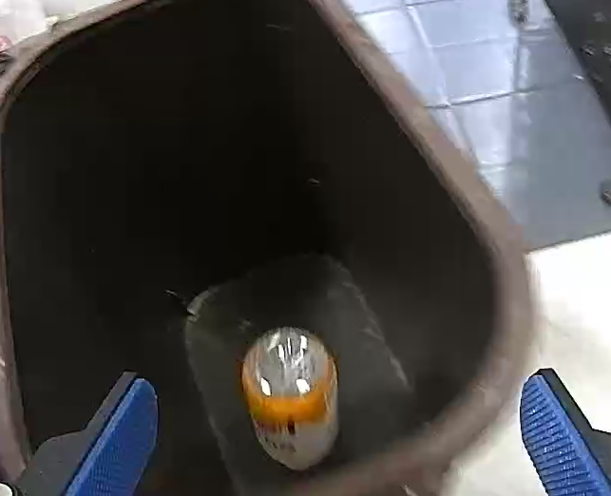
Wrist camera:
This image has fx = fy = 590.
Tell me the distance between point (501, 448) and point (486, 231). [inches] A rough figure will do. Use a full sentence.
From point (501, 448) to point (486, 231) it is 21in.
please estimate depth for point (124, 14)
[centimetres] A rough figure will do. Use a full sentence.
The depth of point (124, 14) is 32cm.
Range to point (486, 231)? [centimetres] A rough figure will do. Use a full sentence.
Point (486, 231) has a depth from the camera of 21cm.
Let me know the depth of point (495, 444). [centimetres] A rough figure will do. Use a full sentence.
The distance from the camera to point (495, 444) is 65cm.
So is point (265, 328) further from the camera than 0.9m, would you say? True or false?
false
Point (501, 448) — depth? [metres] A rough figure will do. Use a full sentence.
In camera coordinates, point (501, 448) has a depth of 0.64m.
